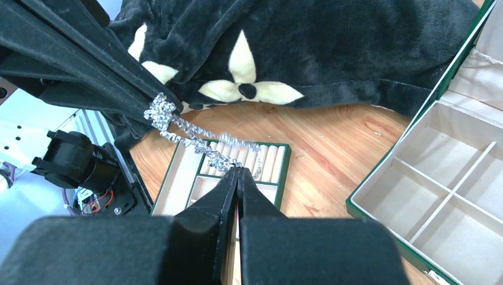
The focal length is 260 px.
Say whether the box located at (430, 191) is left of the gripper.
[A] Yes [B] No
B
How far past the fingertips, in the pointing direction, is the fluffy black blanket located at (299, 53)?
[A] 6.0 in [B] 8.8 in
B
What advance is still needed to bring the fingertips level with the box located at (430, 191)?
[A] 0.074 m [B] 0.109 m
A
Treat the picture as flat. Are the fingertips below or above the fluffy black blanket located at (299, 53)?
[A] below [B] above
A
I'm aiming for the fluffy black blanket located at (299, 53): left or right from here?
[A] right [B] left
A
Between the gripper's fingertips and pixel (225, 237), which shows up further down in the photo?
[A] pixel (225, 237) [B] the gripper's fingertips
A
